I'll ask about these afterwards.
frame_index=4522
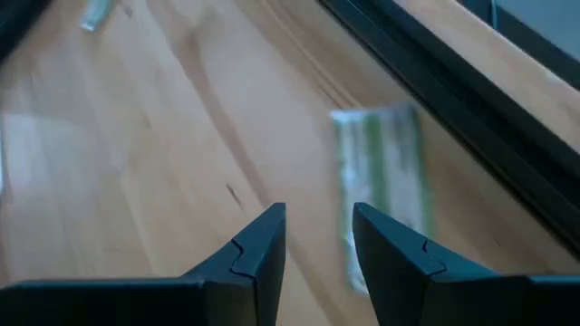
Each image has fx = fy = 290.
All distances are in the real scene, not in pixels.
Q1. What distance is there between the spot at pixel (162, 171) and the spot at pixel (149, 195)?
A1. approximately 1.9 cm

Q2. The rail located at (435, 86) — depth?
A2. approximately 12.8 cm

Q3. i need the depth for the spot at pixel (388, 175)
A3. approximately 13.2 cm

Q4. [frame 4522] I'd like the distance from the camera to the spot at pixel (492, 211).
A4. approximately 11.5 cm

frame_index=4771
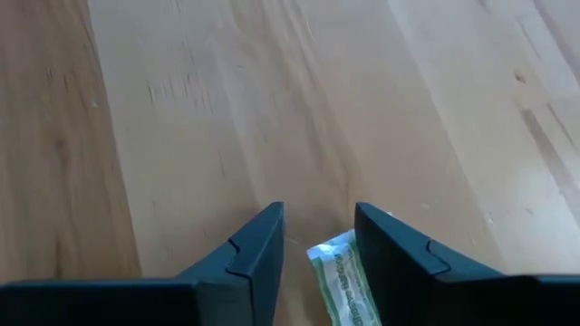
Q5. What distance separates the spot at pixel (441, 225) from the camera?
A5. approximately 10.7 cm

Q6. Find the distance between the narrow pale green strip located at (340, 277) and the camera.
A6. approximately 9.7 cm

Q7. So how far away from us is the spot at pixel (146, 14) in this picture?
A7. approximately 10.1 cm

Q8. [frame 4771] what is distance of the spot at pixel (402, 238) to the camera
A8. approximately 7.4 cm

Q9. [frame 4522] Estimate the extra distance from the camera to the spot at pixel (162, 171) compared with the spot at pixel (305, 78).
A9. approximately 3.1 cm

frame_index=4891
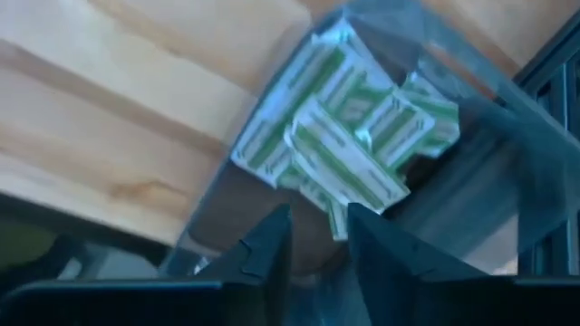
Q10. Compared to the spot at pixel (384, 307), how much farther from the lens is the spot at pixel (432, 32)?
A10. approximately 9.3 cm

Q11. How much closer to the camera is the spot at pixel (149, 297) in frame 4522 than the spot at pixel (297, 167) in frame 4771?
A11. 6.6 cm

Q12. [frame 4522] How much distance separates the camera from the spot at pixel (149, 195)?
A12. approximately 19.5 cm

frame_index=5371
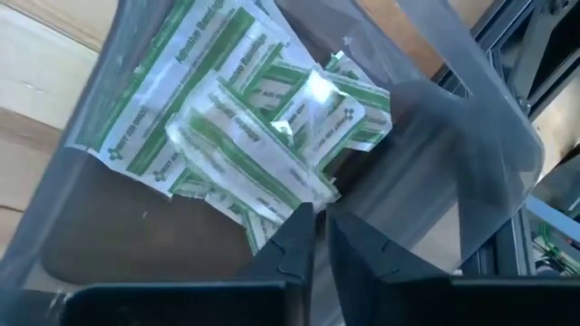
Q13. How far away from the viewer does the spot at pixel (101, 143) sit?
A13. approximately 12.8 cm

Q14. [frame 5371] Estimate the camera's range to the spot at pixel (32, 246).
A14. approximately 14.4 cm

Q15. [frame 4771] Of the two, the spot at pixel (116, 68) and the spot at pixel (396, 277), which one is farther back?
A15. the spot at pixel (116, 68)

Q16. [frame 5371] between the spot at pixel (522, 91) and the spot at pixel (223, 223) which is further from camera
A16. the spot at pixel (223, 223)

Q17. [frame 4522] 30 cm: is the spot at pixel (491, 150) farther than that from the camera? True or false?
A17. false

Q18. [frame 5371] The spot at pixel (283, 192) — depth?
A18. approximately 14.5 cm

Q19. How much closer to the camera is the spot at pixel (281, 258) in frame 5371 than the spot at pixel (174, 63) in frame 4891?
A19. 9.5 cm

